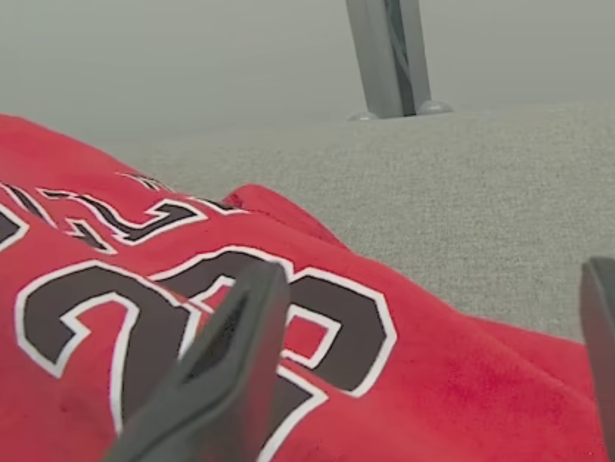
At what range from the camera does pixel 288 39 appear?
0.729 metres

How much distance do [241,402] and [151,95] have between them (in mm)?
742

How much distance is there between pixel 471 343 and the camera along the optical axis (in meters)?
0.195

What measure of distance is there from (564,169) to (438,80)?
40.6 cm

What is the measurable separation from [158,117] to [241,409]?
750 millimetres

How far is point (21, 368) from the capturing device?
0.636 feet

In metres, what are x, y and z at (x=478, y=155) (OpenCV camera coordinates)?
(0.089, -0.040, 0.375)

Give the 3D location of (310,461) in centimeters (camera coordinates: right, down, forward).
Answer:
(0.1, 5.1, 16.4)

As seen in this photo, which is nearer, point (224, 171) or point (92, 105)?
point (224, 171)

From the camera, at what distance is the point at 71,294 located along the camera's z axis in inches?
7.82

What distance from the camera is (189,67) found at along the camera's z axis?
0.767m

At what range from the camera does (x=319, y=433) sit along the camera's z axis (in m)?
0.166

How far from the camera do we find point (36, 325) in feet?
0.635

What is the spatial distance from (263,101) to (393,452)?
63.9 cm

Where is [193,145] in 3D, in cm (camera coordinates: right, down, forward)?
(-6.8, -5.2, 45.8)

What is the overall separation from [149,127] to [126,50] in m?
0.083

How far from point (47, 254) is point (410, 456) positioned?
0.371ft

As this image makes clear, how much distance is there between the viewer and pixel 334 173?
1.258 ft

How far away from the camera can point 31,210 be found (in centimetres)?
23.7
